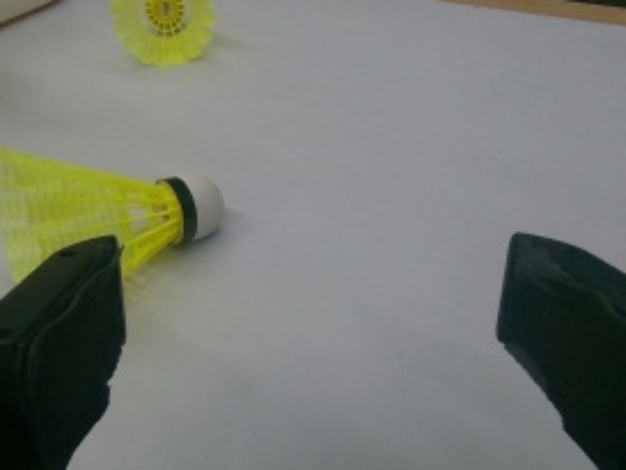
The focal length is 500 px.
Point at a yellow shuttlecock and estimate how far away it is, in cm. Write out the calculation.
Location: (163, 17)
Endpoints: (116, 17), (212, 3)
Span in the image = √((212 − 116)² + (17 − 3)²) = 97 px
True span ≈ 6.1 cm
Depth = focal length × true span / span in the image = 500 × 6.1 / 97 = 31.4 cm
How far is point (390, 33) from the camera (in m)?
0.357
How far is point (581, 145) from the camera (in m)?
0.251
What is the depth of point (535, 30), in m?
0.354
